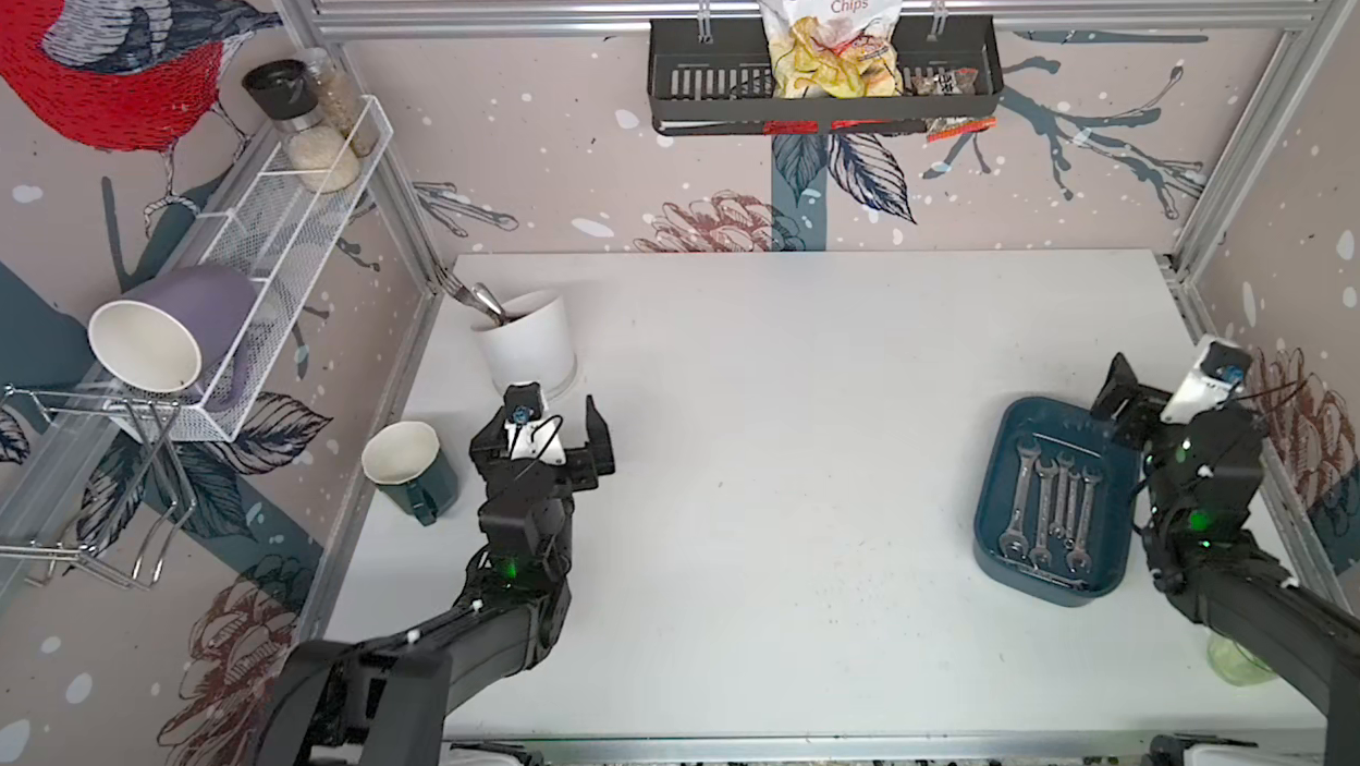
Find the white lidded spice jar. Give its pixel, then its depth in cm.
(323, 158), 84.3 cm
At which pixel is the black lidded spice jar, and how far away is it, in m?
(284, 87), 0.798 m
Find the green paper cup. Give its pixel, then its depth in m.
(404, 458), 0.934 m
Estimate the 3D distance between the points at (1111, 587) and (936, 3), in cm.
68.2
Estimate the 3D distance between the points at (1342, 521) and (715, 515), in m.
0.756
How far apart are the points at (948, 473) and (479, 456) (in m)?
0.558
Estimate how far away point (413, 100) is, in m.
1.069
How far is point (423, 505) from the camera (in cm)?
88.2
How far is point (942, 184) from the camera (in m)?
1.200
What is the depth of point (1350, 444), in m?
0.935
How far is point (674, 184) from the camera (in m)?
1.187
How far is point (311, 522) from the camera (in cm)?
97.6
